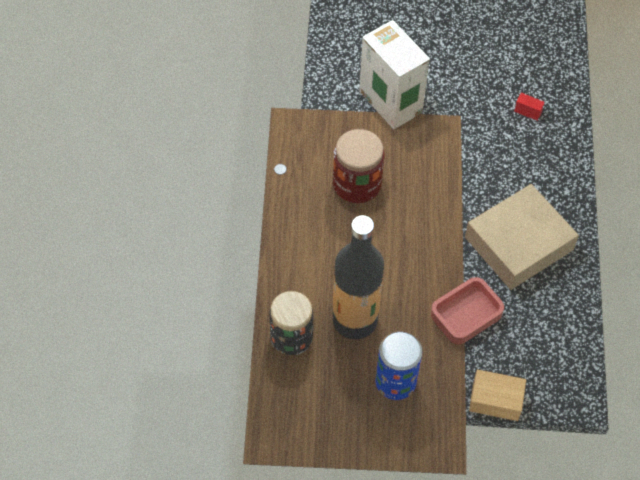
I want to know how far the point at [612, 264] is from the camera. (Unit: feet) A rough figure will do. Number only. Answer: 11
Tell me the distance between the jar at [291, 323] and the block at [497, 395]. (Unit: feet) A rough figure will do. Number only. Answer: 1
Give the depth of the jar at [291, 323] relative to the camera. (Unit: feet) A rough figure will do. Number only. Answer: 6
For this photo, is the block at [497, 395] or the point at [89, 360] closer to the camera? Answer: block at [497, 395]
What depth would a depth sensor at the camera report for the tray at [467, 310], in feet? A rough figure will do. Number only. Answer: 7
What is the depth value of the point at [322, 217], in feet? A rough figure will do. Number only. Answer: 7
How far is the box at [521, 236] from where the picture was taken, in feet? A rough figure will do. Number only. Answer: 7
